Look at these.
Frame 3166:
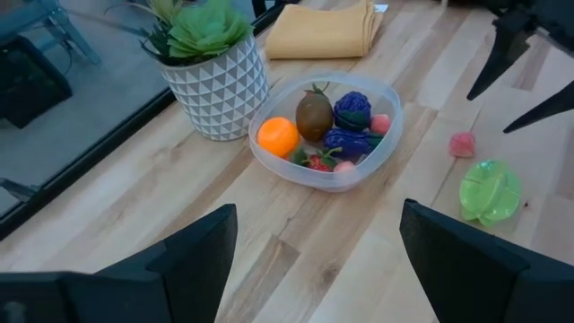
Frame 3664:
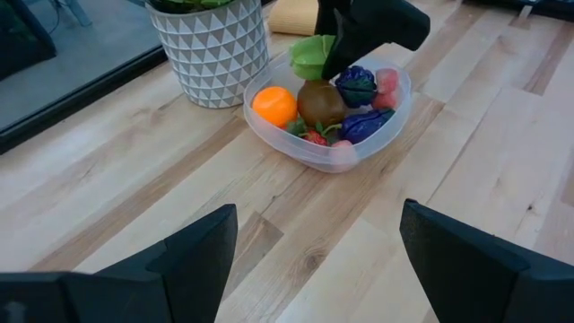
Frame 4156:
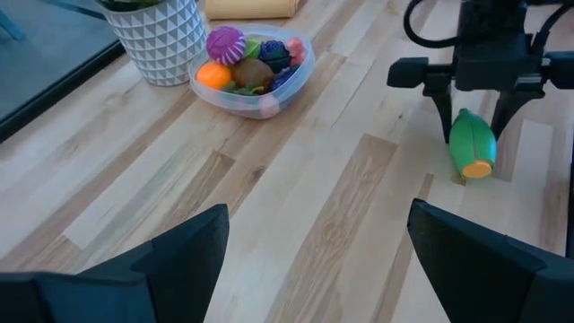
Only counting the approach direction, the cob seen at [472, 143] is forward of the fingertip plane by 21.4 centimetres.
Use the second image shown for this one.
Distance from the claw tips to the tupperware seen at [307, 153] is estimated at 17.4 centimetres.
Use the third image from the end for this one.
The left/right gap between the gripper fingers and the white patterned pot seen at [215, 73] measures 9.9 centimetres to the left.
